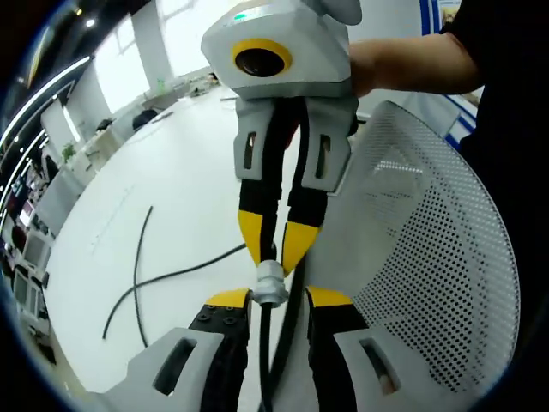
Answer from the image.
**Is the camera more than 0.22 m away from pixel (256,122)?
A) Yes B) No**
B) No

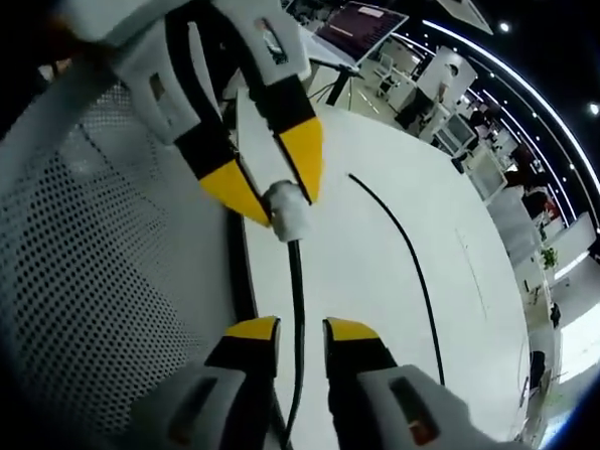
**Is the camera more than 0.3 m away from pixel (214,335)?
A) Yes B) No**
B) No

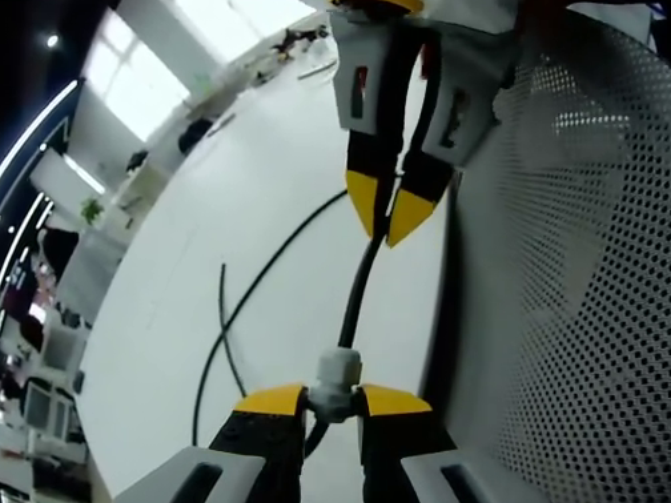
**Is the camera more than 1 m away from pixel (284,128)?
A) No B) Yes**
A) No

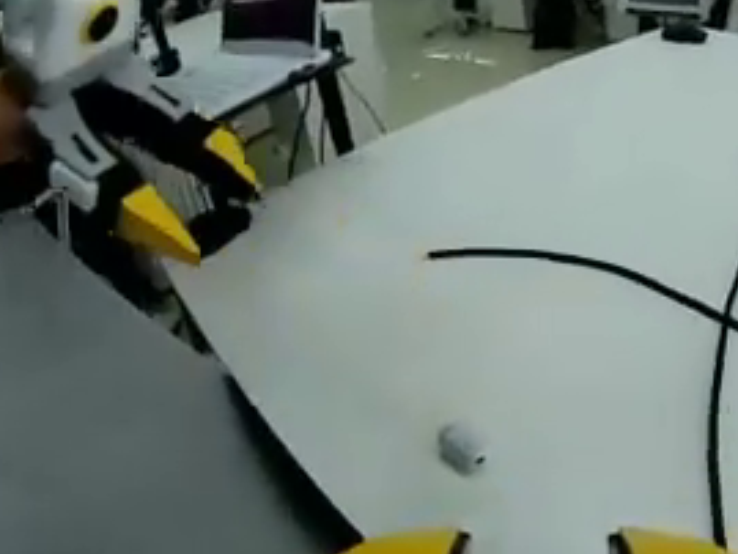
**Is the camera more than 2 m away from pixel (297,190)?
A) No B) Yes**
A) No

